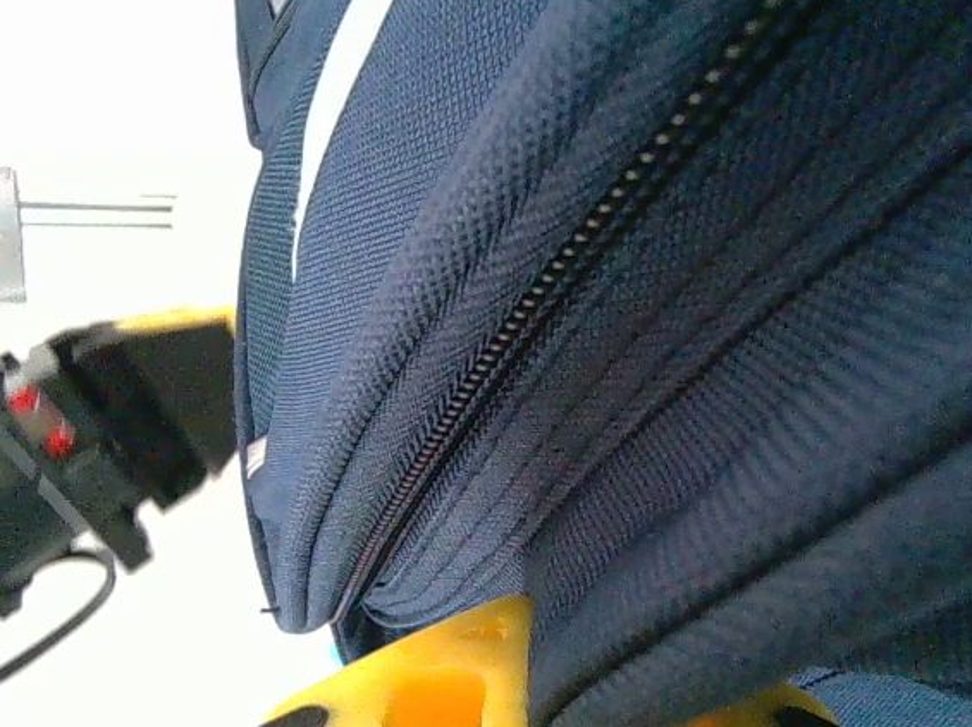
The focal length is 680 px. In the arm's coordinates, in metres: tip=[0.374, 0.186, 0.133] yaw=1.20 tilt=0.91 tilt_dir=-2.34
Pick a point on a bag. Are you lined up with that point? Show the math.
Bag: pixel (671, 310)
Where the gripper would land if lowered vertically: (553, 632)
Error right in the picture ~ 0.024 m
Error up in the picture ~ 0.046 m
Picture right, in the arm's axes = (cos(yaw), sin(yaw)) = (cos(1.20), sin(1.20)) = (0.362, 0.932)
Picture up, in the arm's axes = (-sin(yaw), cos(yaw)) = (-0.932, 0.362)
Move = error right * picture right + error up * picture up = 0.024 * (0.362, 0.932) + 0.046 * (-0.932, 0.362) = (-0.034, 0.039) m
Target = tip + move = (0.374, 0.186) + (-0.034, 0.039) = (0.340, 0.225) m
Length of the move = sqrt((-0.034)**2 + 0.039**2) = 0.052 m
Lined up (within 0.02 m)? 0.052 >= 0.02, so no
